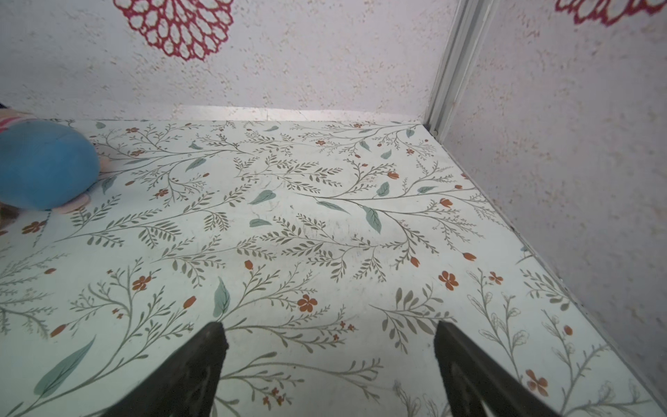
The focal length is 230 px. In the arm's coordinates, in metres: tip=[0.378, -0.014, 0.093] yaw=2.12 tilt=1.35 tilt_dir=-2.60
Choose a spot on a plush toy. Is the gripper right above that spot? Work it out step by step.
Plush toy: pixel (59, 151)
Going straight down, the gripper lands at: (327, 397)
Gap right in the picture: about -0.266 m
Gap up in the picture: about 0.161 m
Picture right, in the arm's axes = (cos(yaw), sin(yaw)) = (cos(2.12), sin(2.12)) = (-0.522, 0.853)
Picture up, in the arm's axes = (-sin(yaw), cos(yaw)) = (-0.853, -0.522)
Move = gap right * picture right + gap up * picture up = -0.266 * (-0.522, 0.853) + 0.161 * (-0.853, -0.522) = (0.002, -0.311) m
New position = tip + move = (0.378, -0.014) + (0.002, -0.311) = (0.380, -0.325) m
Length of the move = sqrt(0.002^2 + (-0.311)^2) = 0.311 m
Lined up (within 0.02 m)? 0.311 >= 0.02, so no
